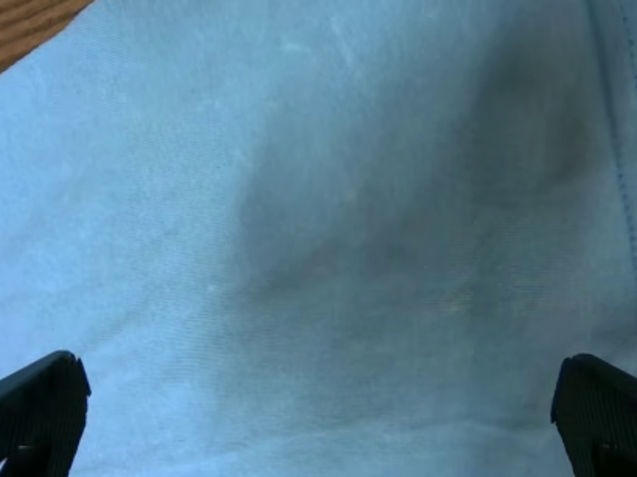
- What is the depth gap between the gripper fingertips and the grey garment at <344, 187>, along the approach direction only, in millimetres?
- It's 62mm.
